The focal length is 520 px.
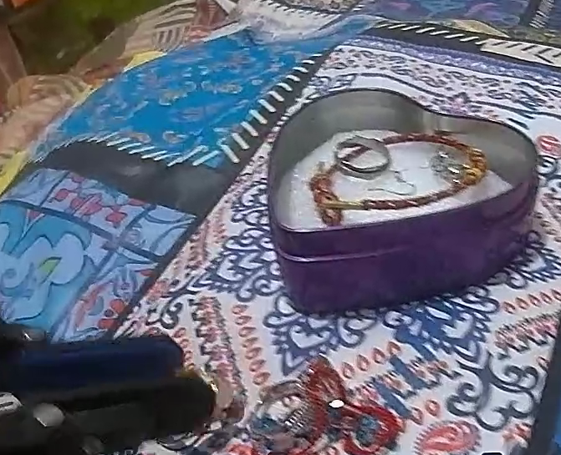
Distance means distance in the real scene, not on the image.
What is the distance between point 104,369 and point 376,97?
0.505 feet

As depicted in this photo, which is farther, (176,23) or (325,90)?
(176,23)

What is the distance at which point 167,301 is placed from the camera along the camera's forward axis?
194 mm

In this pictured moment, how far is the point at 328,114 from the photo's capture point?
8.55 inches

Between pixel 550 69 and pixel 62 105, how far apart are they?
0.908m

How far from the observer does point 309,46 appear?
38.4cm

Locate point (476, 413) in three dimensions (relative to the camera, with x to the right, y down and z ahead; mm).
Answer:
(52, 49, 125)

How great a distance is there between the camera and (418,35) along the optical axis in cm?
32.0

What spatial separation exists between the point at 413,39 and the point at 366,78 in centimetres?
6.3

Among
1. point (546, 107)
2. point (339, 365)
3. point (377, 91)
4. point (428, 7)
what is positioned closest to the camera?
point (339, 365)

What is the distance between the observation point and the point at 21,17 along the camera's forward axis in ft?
5.050

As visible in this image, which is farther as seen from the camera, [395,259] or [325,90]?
[325,90]

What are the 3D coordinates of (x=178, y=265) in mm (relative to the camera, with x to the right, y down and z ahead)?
(-44, 15, 221)

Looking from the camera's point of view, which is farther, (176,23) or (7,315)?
(176,23)

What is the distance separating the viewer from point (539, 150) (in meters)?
0.219

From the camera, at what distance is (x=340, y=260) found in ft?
0.502

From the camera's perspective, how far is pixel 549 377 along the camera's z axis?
129 mm

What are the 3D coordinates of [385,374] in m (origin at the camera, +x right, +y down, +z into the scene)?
(0.030, 0.042, 0.143)

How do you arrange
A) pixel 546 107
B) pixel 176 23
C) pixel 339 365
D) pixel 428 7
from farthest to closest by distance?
1. pixel 176 23
2. pixel 428 7
3. pixel 546 107
4. pixel 339 365

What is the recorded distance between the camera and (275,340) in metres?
0.165

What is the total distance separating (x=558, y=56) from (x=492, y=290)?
20.6 cm

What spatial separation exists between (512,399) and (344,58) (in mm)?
239
